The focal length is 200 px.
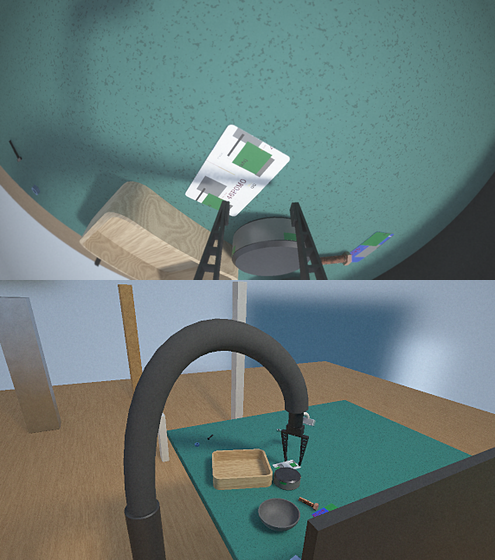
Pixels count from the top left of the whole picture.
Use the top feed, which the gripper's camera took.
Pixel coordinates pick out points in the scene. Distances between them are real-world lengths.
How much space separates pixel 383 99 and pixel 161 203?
212 mm

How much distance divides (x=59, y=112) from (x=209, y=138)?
6.17 inches

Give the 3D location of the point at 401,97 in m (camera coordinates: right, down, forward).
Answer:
(0.121, -0.034, 0.121)

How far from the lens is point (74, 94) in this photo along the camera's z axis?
0.401 ft

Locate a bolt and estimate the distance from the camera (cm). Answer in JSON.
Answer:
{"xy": [342, 258], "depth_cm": 22.6}

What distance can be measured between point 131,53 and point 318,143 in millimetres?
149

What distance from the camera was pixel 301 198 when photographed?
0.568ft

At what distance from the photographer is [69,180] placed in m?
0.176

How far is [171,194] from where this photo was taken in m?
0.174

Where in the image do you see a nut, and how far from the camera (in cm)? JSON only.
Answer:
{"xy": [36, 190], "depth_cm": 19.0}

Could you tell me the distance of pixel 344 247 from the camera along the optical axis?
9.01 inches

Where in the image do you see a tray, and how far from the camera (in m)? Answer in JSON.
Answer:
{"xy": [143, 249], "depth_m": 0.237}

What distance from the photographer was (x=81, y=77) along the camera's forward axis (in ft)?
0.378

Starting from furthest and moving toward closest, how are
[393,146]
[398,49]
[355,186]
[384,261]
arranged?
1. [384,261]
2. [355,186]
3. [393,146]
4. [398,49]

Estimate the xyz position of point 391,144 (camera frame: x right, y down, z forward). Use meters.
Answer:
(0.127, 0.004, 0.143)

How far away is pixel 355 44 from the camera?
105 millimetres

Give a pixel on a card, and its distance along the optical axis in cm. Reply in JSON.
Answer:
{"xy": [236, 171], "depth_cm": 15.6}

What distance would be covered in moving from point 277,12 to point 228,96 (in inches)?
2.42

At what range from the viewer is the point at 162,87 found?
0.123 m

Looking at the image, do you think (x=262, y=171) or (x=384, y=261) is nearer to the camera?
(x=262, y=171)

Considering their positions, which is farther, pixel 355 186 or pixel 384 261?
pixel 384 261

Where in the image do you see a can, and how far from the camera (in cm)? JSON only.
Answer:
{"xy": [266, 247], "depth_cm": 15.7}
